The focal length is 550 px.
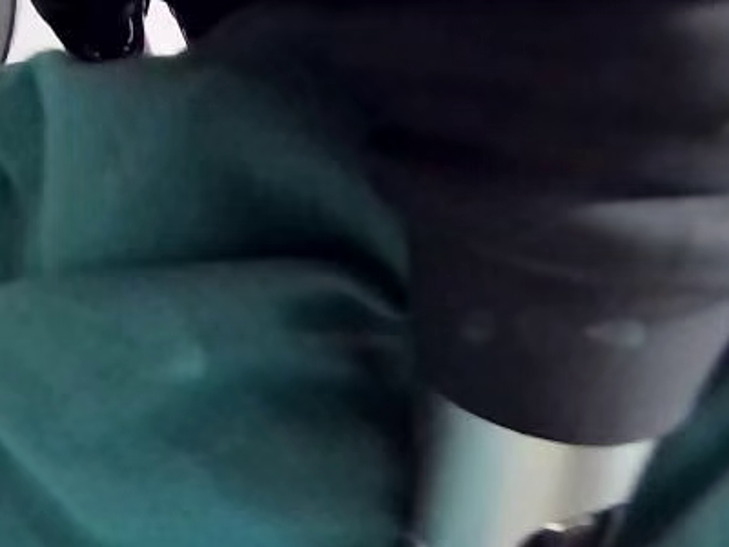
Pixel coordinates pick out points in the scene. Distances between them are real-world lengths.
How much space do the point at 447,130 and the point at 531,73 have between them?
0.43 inches

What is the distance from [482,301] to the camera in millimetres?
67

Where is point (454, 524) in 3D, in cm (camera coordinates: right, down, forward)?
(1.3, 3.6, 8.0)

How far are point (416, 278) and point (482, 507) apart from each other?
0.034 m

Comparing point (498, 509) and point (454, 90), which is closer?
point (454, 90)

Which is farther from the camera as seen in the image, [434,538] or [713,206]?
[434,538]

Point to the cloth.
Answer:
(133,394)

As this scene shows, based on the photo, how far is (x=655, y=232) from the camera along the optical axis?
0.187 ft

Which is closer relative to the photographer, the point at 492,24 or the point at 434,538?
the point at 492,24

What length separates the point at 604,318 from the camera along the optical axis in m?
0.064

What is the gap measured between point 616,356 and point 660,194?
0.020 meters

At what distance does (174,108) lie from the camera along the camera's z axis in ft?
0.237

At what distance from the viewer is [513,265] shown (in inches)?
2.47

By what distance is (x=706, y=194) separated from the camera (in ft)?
0.192

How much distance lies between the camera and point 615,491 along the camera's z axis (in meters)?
0.079

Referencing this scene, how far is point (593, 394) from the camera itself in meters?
0.069

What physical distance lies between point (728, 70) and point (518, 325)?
1.29 inches

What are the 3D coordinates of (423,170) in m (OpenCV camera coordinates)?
(0.007, -0.012, 0.064)
